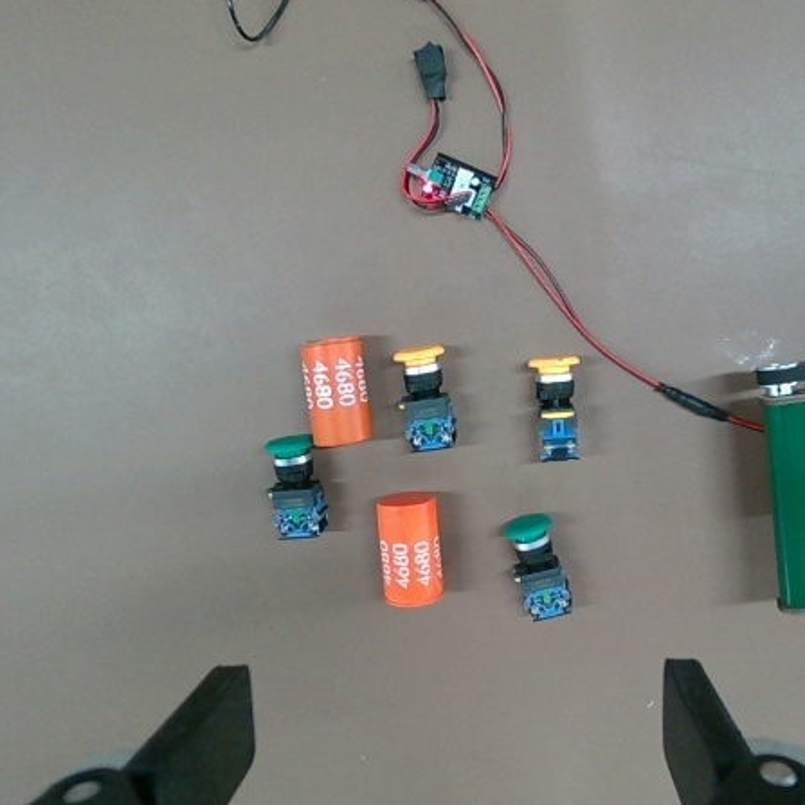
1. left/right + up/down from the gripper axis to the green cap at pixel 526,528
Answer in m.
0.025 metres right; 0.059 metres down
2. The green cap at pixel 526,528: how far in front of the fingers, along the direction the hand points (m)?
Around 0.374 metres
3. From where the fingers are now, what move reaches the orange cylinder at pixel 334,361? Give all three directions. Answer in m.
0.118 metres left; 0.071 metres up; 0.359 metres forward
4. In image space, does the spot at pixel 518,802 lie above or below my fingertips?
Below
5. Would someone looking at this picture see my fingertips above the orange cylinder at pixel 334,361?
No
